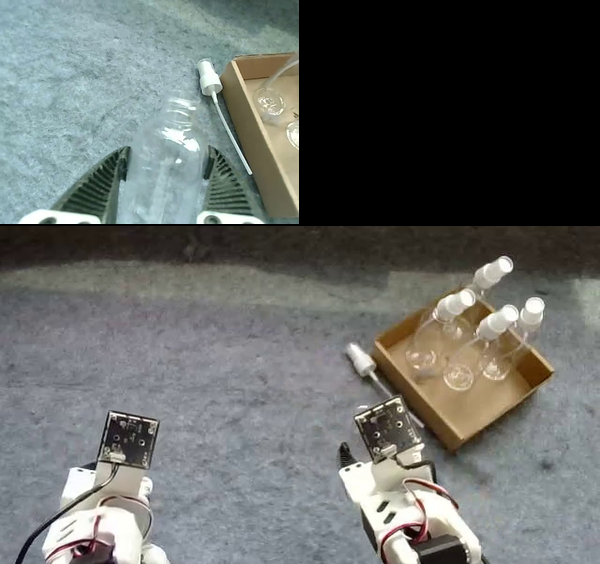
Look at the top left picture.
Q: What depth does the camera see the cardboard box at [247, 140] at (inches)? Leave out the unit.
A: 8.1
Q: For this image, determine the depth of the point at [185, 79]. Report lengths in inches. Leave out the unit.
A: 9.8
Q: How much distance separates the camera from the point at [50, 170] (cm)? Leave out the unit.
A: 18.9
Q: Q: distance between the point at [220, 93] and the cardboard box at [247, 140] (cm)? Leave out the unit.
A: 6.6
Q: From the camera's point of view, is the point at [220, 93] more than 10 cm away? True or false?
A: true
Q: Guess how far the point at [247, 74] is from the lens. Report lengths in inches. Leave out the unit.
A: 9.8
